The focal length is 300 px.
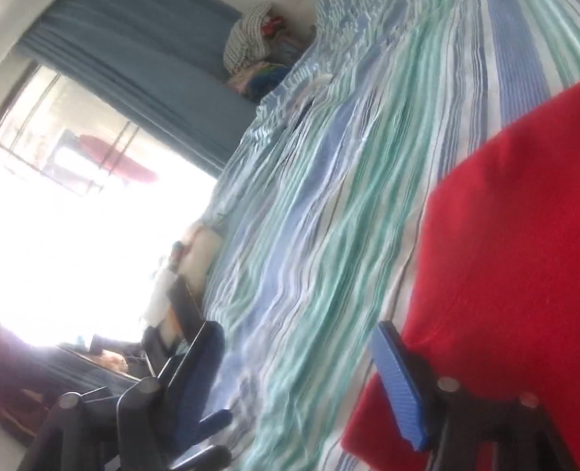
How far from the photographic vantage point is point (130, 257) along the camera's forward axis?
83.44 inches

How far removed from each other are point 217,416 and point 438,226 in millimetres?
246

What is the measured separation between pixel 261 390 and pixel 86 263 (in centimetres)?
232.5

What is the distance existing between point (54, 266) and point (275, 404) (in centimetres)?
246.5

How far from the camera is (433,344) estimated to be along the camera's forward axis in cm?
12.3

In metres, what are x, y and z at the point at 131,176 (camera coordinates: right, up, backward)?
(-1.277, 0.493, -2.114)

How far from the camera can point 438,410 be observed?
0.213 feet

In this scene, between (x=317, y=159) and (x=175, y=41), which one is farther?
(x=175, y=41)

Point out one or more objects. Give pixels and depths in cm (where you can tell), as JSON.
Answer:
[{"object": "blue curtain", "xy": [139, 46], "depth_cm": 142.9}, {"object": "bright window", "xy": [53, 232]}, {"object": "sweater", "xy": [555, 257]}]

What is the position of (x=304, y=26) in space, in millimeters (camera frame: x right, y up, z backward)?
(89, 1464, -1677)

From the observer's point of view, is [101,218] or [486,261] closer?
[486,261]

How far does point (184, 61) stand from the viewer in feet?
5.158

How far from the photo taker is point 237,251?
0.502 meters

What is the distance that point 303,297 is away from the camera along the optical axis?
0.279 m

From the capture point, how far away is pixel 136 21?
1452 mm

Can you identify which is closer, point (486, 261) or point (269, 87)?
point (486, 261)

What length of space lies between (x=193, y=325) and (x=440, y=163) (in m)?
0.492

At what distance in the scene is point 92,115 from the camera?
5.868 ft
